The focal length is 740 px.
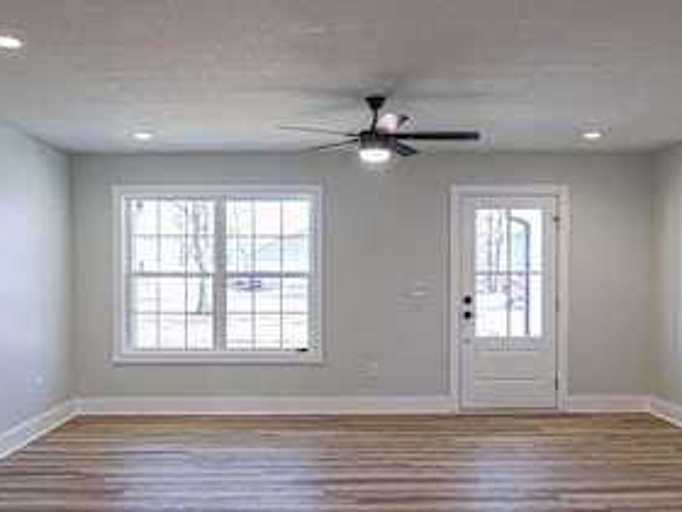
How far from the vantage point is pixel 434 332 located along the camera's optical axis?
681 centimetres

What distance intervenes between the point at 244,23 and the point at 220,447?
3339mm

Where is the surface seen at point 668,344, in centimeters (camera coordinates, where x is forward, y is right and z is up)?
(651, 288, -79)

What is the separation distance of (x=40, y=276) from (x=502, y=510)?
4.07 m

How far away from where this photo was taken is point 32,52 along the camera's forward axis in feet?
11.9

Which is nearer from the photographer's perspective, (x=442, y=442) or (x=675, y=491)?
(x=675, y=491)

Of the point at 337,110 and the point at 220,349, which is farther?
the point at 220,349

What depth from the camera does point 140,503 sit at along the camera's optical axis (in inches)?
164

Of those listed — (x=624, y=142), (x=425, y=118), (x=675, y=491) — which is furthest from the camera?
(x=624, y=142)

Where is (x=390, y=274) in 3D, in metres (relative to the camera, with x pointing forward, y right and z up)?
(6.82, 0.46, -0.18)

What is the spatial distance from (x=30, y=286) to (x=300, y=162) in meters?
2.53

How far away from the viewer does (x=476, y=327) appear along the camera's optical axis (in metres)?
6.84

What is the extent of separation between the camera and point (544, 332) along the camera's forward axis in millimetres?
6861

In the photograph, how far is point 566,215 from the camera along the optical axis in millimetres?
6836

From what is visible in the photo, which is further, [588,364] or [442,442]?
[588,364]

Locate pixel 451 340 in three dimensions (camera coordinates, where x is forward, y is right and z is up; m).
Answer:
(6.81, 1.02, -0.78)

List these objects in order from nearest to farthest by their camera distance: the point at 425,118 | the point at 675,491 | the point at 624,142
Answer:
1. the point at 675,491
2. the point at 425,118
3. the point at 624,142

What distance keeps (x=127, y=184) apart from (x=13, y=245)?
1.48 metres

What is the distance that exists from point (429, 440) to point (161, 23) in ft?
12.5

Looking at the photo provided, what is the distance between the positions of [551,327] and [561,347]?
20 cm

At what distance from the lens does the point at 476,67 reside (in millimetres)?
3922

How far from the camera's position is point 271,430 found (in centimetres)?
603

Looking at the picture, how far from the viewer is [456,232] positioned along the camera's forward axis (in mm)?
6811
